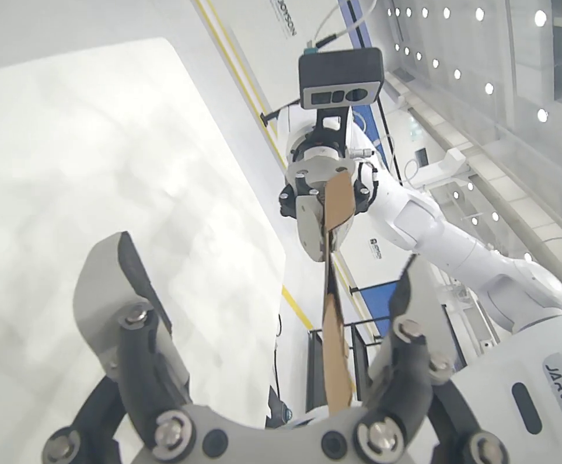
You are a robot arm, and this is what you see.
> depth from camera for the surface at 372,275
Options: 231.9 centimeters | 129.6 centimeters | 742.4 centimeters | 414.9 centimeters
414.9 centimeters
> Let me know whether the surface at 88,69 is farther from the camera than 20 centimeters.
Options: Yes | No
Yes
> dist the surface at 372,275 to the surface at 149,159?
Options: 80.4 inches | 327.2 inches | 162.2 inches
162.2 inches
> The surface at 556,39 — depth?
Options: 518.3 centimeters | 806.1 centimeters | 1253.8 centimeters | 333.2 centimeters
333.2 centimeters
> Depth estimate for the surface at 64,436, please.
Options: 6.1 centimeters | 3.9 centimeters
6.1 centimeters
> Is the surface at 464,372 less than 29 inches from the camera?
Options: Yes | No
Yes
